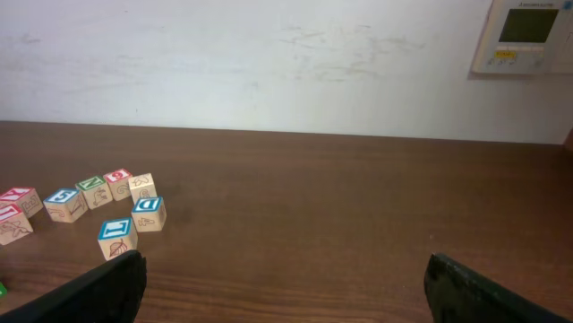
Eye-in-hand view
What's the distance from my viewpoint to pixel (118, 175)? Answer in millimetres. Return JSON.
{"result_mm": 413}
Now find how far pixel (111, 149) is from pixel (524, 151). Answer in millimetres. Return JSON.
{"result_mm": 827}
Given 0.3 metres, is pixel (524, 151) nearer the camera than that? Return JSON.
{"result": false}
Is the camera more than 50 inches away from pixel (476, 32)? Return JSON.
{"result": false}
